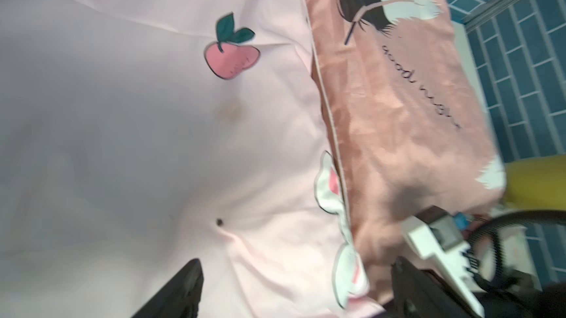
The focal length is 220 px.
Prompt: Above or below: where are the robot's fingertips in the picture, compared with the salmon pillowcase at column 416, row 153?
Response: below

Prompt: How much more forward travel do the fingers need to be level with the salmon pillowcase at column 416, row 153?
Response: 0.176 meters

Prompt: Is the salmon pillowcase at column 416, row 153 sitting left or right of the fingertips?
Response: right

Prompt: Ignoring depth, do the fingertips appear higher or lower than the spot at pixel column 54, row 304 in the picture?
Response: higher

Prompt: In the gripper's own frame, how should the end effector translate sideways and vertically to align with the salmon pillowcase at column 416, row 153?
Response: 0.150 meters right, 0.067 meters down

